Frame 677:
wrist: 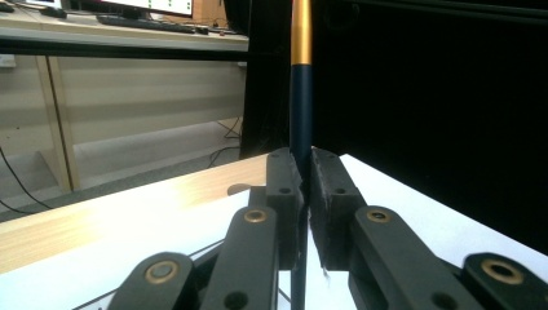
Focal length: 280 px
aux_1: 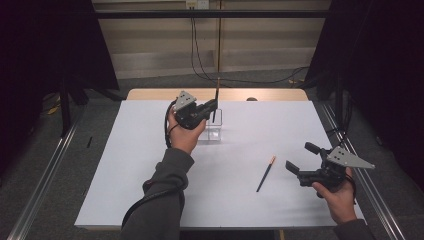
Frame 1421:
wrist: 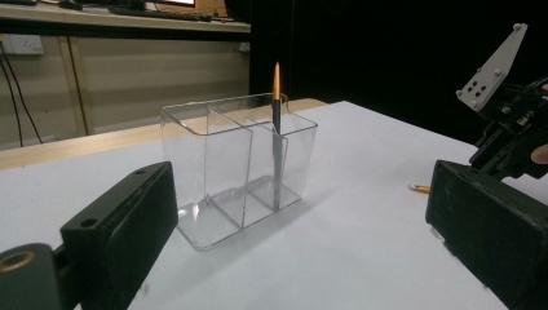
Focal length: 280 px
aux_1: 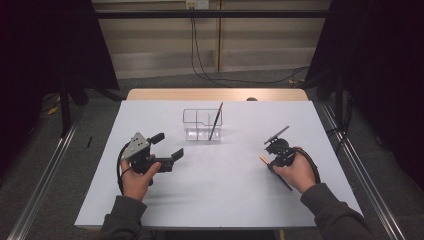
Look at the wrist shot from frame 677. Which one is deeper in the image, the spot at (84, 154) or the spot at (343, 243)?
The spot at (84, 154)
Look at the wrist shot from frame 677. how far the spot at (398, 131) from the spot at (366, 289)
104.6 centimetres
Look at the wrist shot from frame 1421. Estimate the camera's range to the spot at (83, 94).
128.1 centimetres
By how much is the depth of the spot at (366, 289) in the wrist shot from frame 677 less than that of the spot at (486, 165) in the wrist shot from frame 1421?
24.2 centimetres
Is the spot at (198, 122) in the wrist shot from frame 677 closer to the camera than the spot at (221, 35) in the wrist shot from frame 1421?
No
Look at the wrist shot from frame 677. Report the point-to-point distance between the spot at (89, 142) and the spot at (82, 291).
134.4 centimetres
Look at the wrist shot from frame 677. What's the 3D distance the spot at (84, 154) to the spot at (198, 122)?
62.0 centimetres
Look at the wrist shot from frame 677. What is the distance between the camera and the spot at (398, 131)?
101.4 centimetres
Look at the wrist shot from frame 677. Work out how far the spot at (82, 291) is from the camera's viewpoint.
22.9 centimetres
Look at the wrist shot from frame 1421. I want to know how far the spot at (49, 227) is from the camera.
22.3 centimetres
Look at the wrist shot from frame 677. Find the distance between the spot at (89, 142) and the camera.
134.4 centimetres
